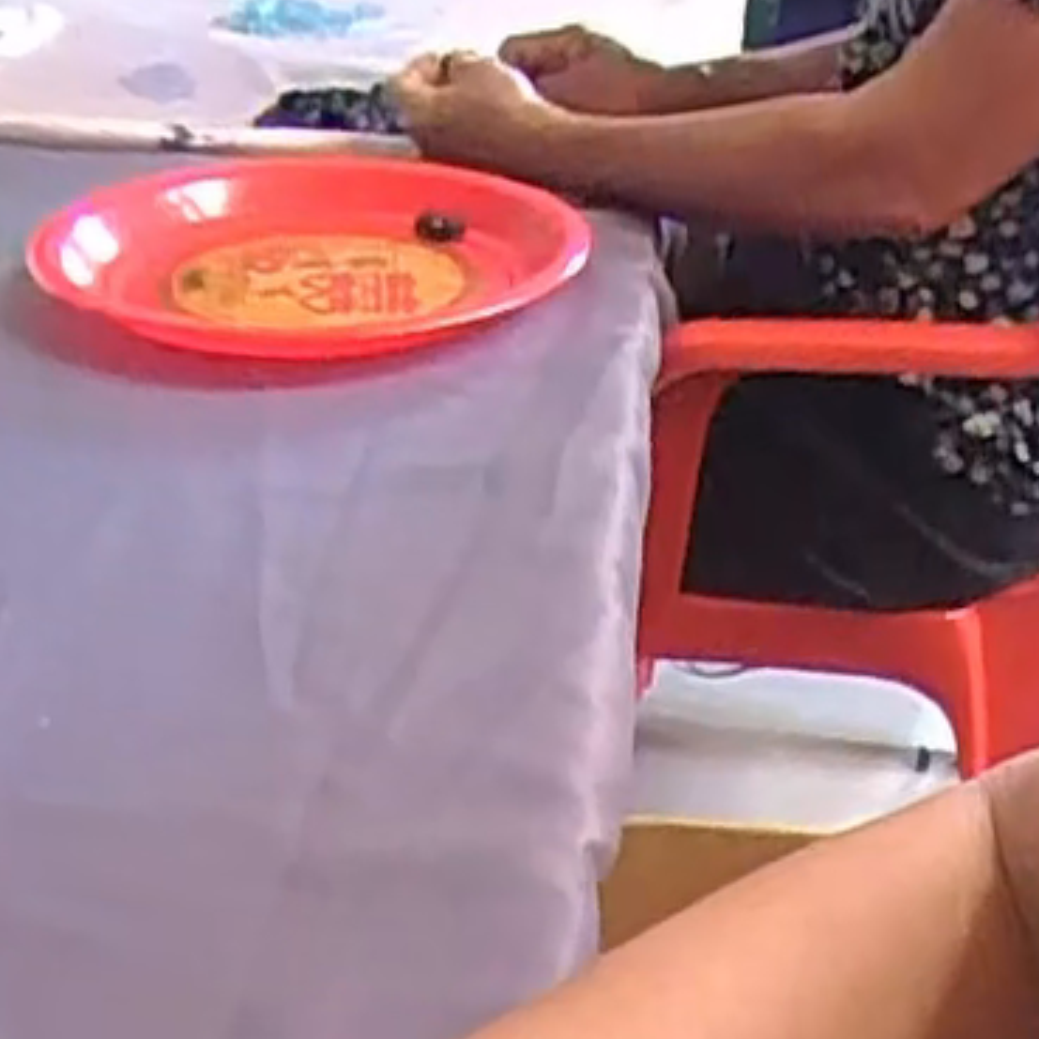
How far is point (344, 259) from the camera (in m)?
0.784
